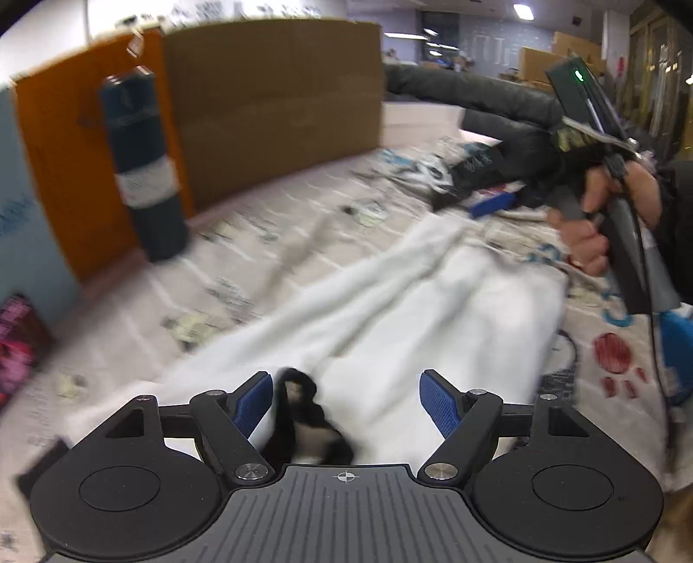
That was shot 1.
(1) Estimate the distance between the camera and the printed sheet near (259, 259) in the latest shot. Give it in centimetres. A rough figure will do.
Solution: That's 29 cm.
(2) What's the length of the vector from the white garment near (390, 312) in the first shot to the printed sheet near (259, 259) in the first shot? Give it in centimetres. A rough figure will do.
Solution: Somewhere around 13 cm.
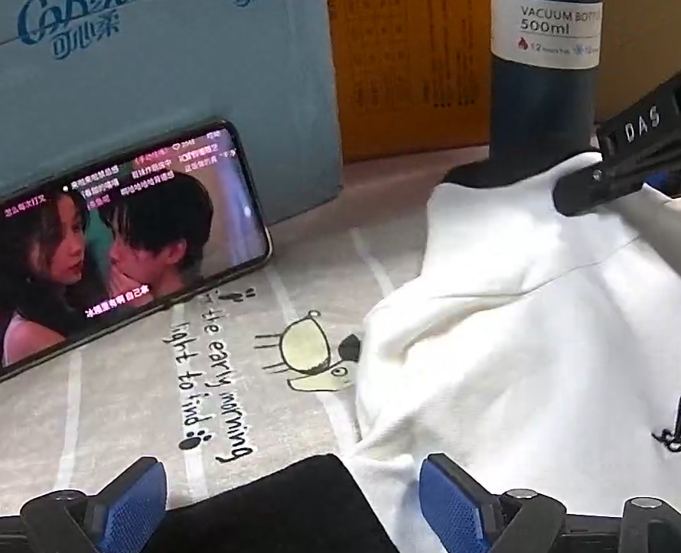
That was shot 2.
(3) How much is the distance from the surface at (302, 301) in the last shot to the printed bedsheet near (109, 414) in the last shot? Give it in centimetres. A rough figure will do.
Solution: They're about 10 cm apart.
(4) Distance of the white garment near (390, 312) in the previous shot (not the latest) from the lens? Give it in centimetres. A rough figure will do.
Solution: Around 25 cm.
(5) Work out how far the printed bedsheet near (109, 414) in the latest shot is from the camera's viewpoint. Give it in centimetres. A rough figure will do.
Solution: That's 20 cm.
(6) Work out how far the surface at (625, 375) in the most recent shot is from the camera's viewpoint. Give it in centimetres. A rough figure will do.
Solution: Its depth is about 18 cm.
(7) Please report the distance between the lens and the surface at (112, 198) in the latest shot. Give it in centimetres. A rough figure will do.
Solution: Estimated at 24 cm.
